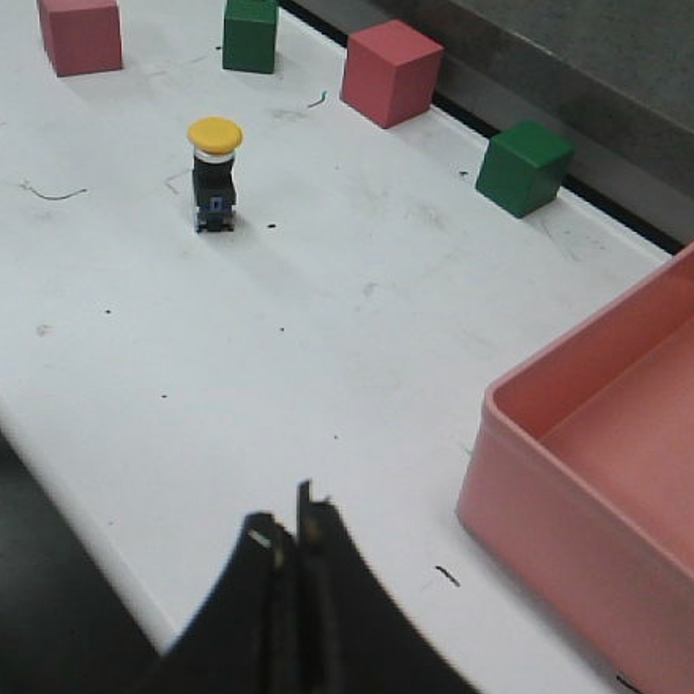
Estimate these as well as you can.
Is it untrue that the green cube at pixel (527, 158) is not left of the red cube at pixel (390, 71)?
No
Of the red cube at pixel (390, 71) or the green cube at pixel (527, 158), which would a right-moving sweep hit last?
The green cube
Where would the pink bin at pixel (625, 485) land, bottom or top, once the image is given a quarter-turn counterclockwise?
Top
